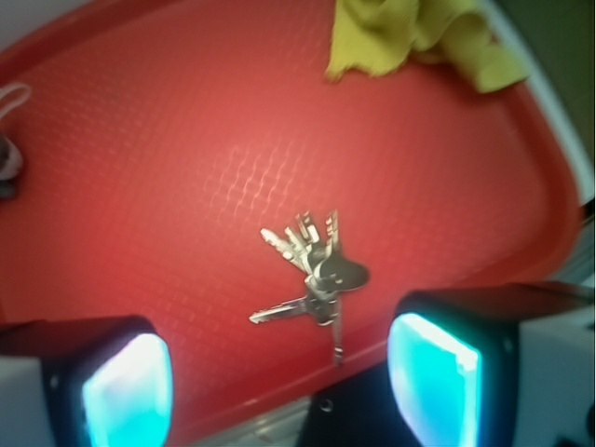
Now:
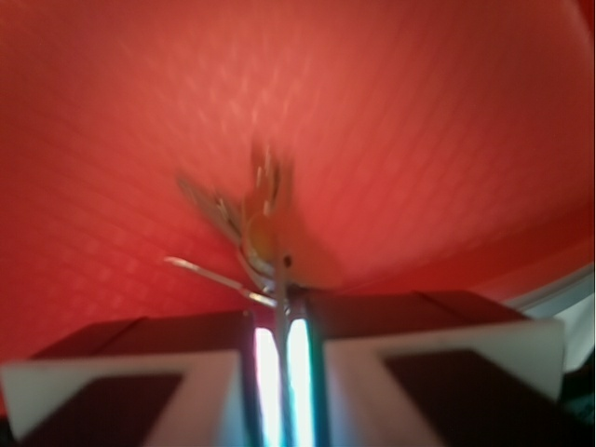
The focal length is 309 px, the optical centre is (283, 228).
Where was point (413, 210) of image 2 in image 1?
[405, 268]
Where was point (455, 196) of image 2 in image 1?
[431, 257]
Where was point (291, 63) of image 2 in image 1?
[319, 190]
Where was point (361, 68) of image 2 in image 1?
[360, 188]
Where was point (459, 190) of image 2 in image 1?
[433, 252]
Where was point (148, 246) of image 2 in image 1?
[242, 306]
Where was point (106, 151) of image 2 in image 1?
[215, 250]
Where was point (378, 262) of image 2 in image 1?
[388, 304]
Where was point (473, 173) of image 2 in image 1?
[440, 241]
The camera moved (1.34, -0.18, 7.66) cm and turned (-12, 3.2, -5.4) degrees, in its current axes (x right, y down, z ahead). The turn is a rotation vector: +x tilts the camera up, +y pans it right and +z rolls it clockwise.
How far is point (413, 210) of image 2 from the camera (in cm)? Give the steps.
In image 1: (405, 268)
Lens distortion: small
Corrected for the turn = (405, 268) rotated by (12, -3.2, 5.4) degrees = (383, 213)
Disparity in x = 383 - 413 = -30 px
Pixels from centre = 383 - 283 = 100 px
Depth = (focal length × move right - pixels from centre × move ahead) / disparity = (309 × 1.34 - 100 × 7.66) / (-30) = (414.06 - 766) / (-30) = -351.94 / (-30) = 11.7 cm
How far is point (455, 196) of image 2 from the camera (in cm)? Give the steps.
In image 1: (431, 257)
Lens distortion: small
Corrected for the turn = (431, 257) rotated by (12, -3.2, 5.4) degrees = (410, 205)
Disparity in x = 410 - 455 = -45 px
Pixels from centre = 410 - 283 = 127 px
Depth = (focal length × move right - pixels from centre × move ahead) / disparity = (309 × 1.34 - 127 × 7.66) / (-45) = (414.06 - 972.82) / (-45) = -558.76 / (-45) = 12.4 cm
